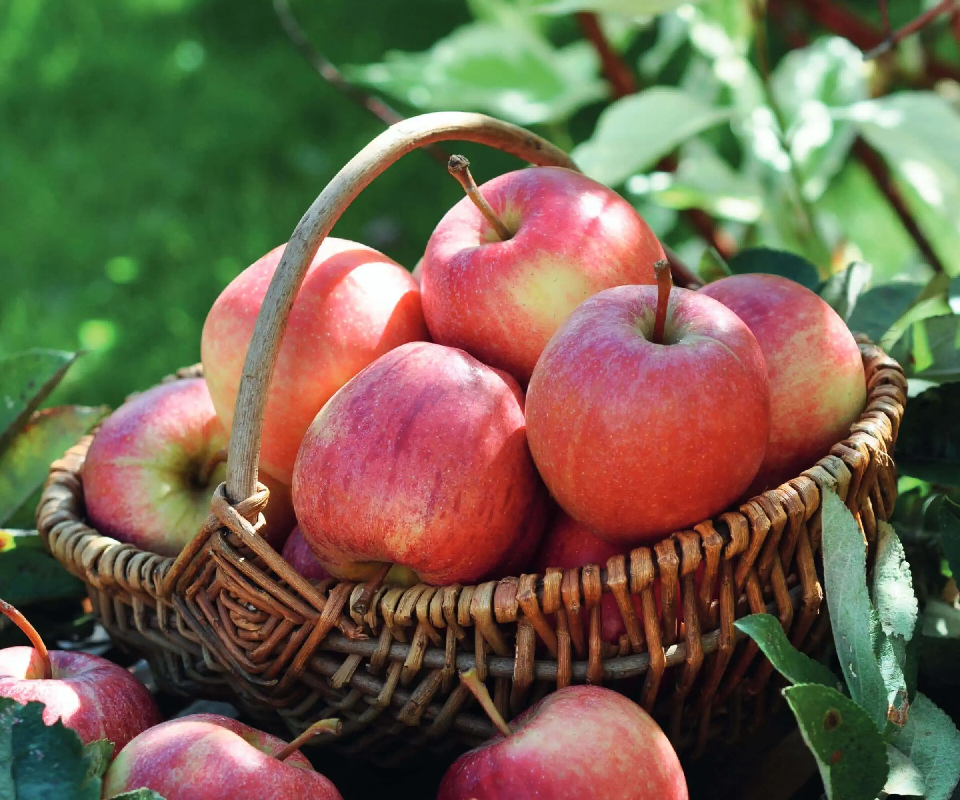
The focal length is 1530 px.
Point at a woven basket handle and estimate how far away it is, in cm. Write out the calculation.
Location: (313, 238)
Endpoints: (227, 495), (460, 114)
Span in pixels = √((460 - 227)² + (495 - 114)²) = 447 px
Real span ≈ 13.1 cm
Depth = focal length × real span / span in pixels = 1530 × 13.1 / 447 = 44.8 cm
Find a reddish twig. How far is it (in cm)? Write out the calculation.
Location: (896, 200)
Endpoints: (857, 138), (941, 271)
Span in pixels = √((941 - 857)² + (271 - 138)²) = 157 px
Real span ≈ 7.4 cm
Depth = focal length × real span / span in pixels = 1530 × 7.4 / 157 = 72.1 cm
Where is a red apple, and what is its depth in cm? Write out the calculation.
Location: (649, 412)
Endpoints: (597, 533), (697, 295)
Span in pixels = √((697 - 597)² + (533 - 295)²) = 258 px
Real span ≈ 7.1 cm
Depth = focal length × real span / span in pixels = 1530 × 7.1 / 258 = 42.1 cm
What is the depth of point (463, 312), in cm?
47.7
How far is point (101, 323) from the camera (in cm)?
96.6
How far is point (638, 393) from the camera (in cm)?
41.2
